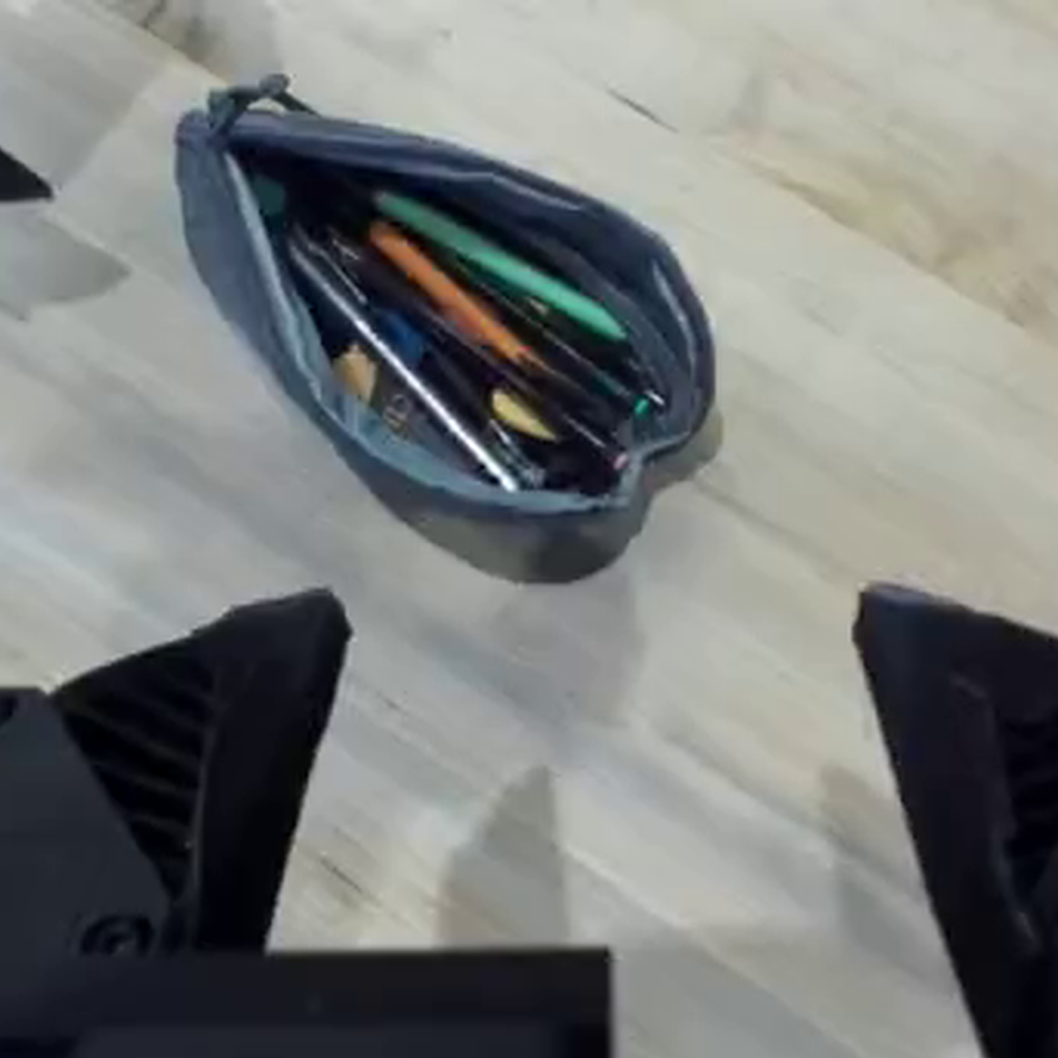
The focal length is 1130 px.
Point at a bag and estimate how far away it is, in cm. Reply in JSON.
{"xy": [529, 541], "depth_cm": 45.2}
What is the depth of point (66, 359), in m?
0.47
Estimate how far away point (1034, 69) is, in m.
0.50
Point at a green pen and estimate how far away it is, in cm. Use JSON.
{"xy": [405, 211], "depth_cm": 43.4}
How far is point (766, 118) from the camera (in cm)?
49.9
